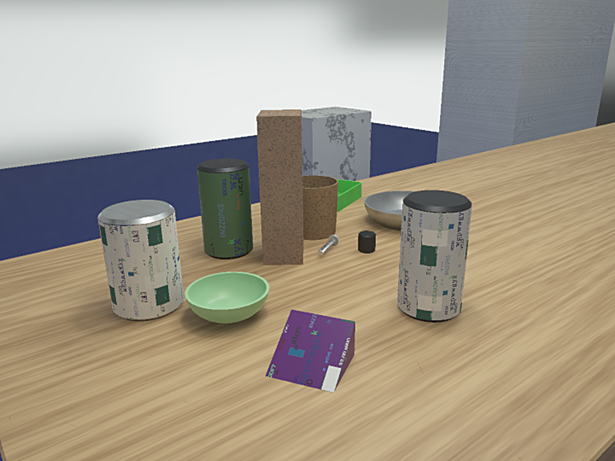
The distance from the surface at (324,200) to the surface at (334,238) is 2 in.
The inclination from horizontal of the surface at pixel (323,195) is 89°.
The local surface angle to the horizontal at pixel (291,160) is 90°.
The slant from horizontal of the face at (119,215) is 1°.
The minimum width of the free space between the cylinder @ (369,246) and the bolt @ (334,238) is 1 in.
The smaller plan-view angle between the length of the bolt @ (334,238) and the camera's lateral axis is 66°.
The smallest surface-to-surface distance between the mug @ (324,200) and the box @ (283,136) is 1 in.
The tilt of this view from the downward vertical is 70°.
